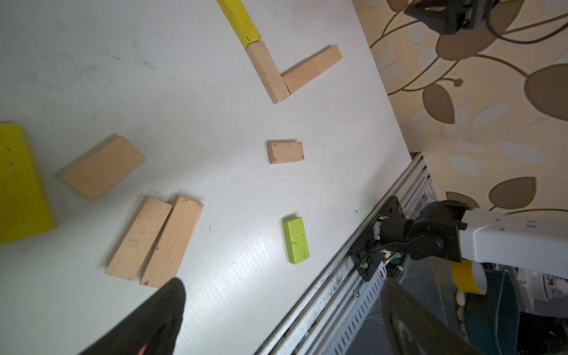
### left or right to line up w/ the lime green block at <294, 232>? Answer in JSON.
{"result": "right"}

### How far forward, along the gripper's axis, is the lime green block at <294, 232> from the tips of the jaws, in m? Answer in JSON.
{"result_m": 0.16}

